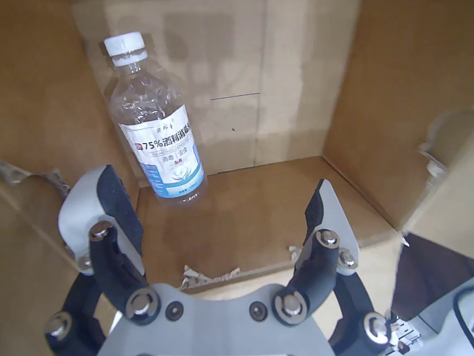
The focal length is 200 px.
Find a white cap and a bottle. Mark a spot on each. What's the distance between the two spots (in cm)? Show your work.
White cap: at (127, 42), depth ≈ 14.8 cm
Bottle: at (148, 108), depth ≈ 16.7 cm
Gap across the image ≈ 4.6 cm
Depth gap = 16.7 - 14.8 = 1.9 cm
Total distance = √(gap across the image² + depth gap²) = √(4.6² + 1.9²) = 5.0 cm
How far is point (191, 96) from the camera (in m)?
0.228
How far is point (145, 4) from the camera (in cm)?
16.8
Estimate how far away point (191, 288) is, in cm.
16.5
